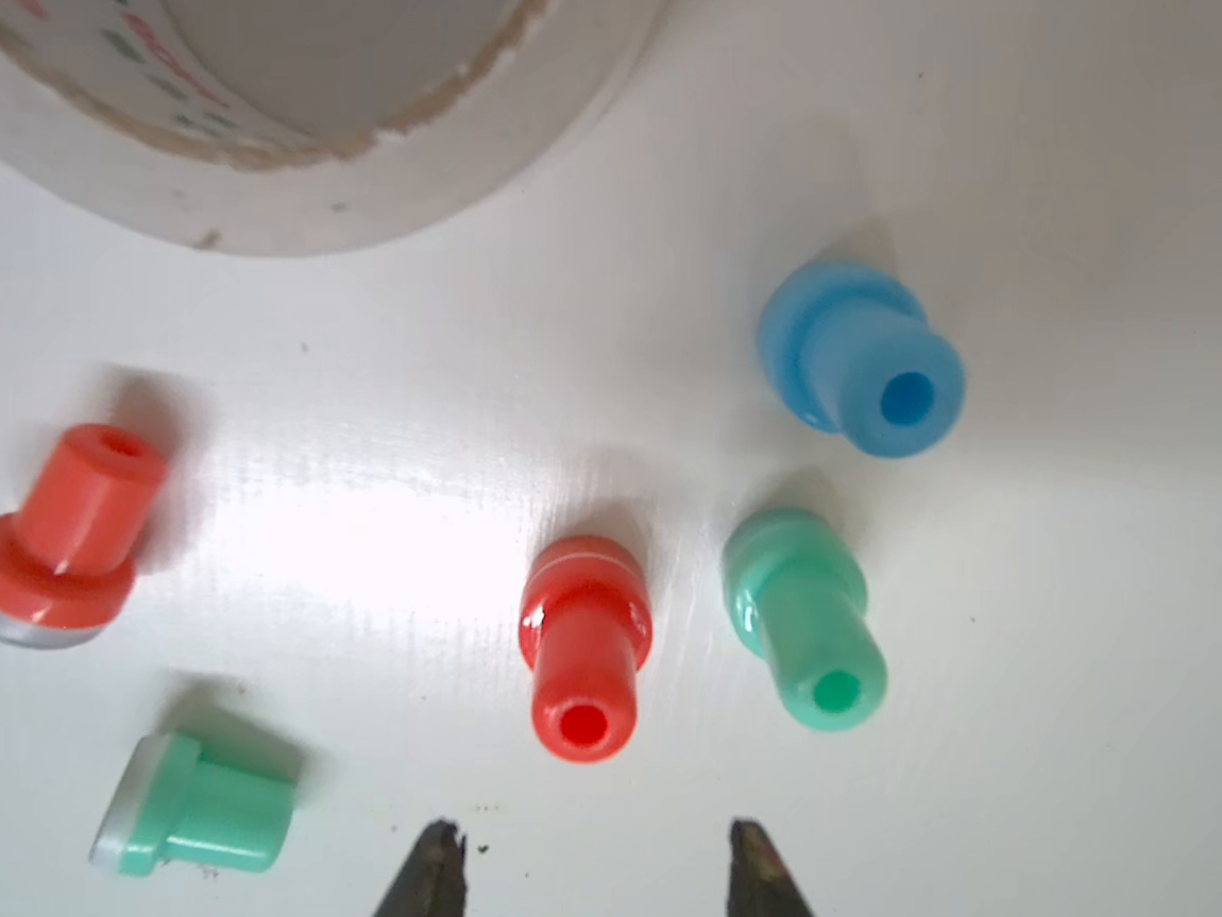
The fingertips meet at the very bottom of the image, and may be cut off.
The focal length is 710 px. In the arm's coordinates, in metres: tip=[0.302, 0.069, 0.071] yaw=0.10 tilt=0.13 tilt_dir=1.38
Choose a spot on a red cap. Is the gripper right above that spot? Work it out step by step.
Red cap: at (588, 627)
Where the gripper would land: (592, 740)
Gap right in the image ≈ -0.001 m
Gap up in the image ≈ 0.012 m
Image right, in the arm's axes = (cos(yaw), sin(yaw)) = (cos(0.10), sin(0.10)) = (0.995, 0.100)
Image up, in the arm's axes = (-sin(yaw), cos(yaw)) = (-0.100, 0.995)
Move = gap right × image right + gap up × image up = -0.001 × (0.995, 0.100) + 0.012 × (-0.100, 0.995) = (-0.002, 0.012) m
Goal = tip + move = (0.302, 0.069) + (-0.002, 0.012) = (0.300, 0.081) m
Length of the move = √((-0.002)² + 0.012²) = 0.012 m
Lined up (within 0.02 m)? 0.012 < 0.02, so yes
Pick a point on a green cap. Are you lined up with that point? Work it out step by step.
Green cap: at (793, 574)
Where the gripper would land: (592, 740)
Gap right in the image ≈ 0.037 m
Gap up in the image ≈ 0.018 m
Image right, in the arm's axes = (cos(yaw), sin(yaw)) = (cos(0.10), sin(0.10)) = (0.995, 0.100)
Image up, in the arm's axes = (-sin(yaw), cos(yaw)) = (-0.100, 0.995)
Move = gap right × image right + gap up × image up = 0.037 × (0.995, 0.100) + 0.018 × (-0.100, 0.995) = (0.035, 0.022) m
Goal = tip + move = (0.302, 0.069) + (0.035, 0.022) = (0.337, 0.091) m
Length of the move = √(0.035² + 0.022²) = 0.041 m
Lined up (within 0.02 m)? 0.041 ≥ 0.02, so no
